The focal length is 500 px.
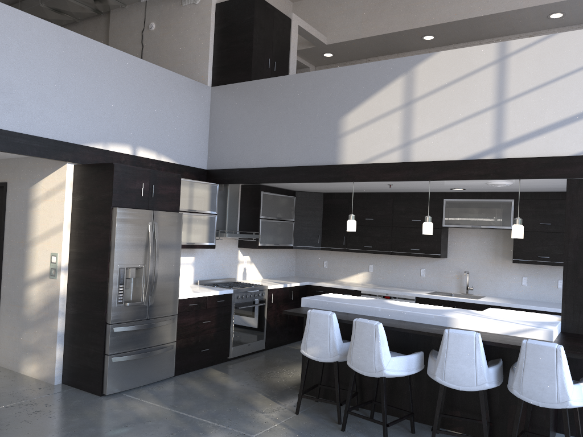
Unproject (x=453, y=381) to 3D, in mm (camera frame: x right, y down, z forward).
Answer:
(1204, 1154, 3751)

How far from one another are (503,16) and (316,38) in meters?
2.63

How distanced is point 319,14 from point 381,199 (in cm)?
317

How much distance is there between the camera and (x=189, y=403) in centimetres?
463

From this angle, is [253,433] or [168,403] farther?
[168,403]

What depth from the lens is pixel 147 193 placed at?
506cm

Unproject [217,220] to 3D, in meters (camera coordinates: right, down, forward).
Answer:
(-0.98, -0.08, 6.70)

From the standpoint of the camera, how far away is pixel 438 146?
16.4 feet

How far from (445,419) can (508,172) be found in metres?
2.27

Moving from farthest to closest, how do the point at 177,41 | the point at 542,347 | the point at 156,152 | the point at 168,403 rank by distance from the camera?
1. the point at 177,41
2. the point at 156,152
3. the point at 168,403
4. the point at 542,347

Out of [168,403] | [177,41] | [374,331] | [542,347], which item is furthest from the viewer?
[177,41]

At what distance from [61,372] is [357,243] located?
4368 millimetres

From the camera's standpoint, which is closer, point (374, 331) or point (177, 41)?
point (374, 331)

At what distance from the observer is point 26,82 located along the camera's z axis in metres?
4.62

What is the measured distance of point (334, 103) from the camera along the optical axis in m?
5.67

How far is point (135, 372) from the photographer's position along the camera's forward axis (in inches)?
194

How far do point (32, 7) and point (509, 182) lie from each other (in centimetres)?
745

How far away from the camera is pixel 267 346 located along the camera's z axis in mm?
6892

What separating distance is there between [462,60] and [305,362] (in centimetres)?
326

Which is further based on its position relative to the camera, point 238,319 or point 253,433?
point 238,319

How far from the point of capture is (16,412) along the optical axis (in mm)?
4200

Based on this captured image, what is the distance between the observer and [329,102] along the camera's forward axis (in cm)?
571

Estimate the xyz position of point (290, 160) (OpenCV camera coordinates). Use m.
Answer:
(-0.02, -0.78, 5.97)
